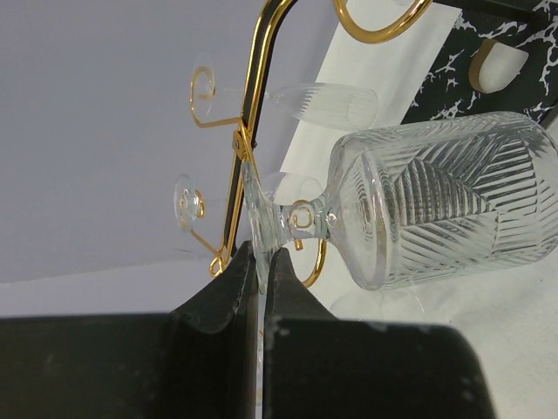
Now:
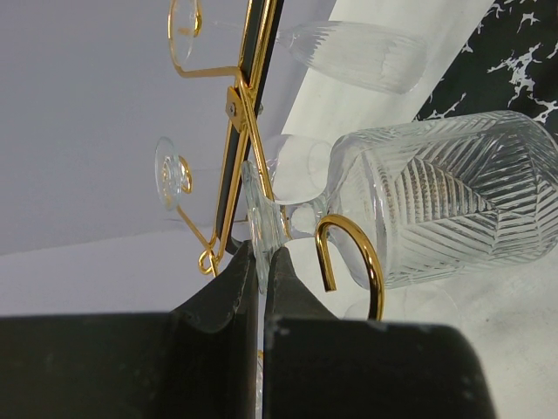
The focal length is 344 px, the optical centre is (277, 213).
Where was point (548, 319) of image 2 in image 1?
[493, 311]
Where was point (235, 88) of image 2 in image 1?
[238, 131]
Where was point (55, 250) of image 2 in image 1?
[77, 279]
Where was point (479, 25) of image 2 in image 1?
[421, 87]
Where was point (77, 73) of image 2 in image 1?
[112, 126]
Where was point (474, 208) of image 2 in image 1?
moved
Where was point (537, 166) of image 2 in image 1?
moved
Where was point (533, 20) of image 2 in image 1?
[455, 83]
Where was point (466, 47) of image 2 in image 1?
[413, 103]
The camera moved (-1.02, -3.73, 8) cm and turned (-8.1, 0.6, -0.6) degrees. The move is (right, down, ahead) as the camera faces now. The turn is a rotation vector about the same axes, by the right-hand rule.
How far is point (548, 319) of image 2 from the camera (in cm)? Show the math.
Match in image 1: (493, 311)
Lens distortion: small
Corrected for the turn = (493, 311) rotated by (8.1, -0.6, 0.6) degrees = (481, 262)
Shift in x = 481 - 548 = -67 px
Pixels from centre = 481 - 277 = 204 px
Depth = (focal length × move right - pixels from centre × move ahead) / shift = (344 × (-1.02) - 204 × 8) / (-67) = (-350.88 - 1632) / (-67) = -1982.88 / (-67) = 29.6 cm
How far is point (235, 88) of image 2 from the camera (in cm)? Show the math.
Match in image 1: (238, 131)
Lens distortion: small
Corrected for the turn = (238, 131) rotated by (8.1, -0.6, 0.6) degrees = (234, 77)
Shift in y = 77 - 88 = -11 px
Pixels from centre = 77 - 213 = -136 px
Depth = (focal length × move down - pixels from centre × move ahead) / shift = (344 × (-3.73) - (-136) × 8) / (-11) = (-1283.12 - (-1088)) / (-11) = -195.12 / (-11) = 17.7 cm
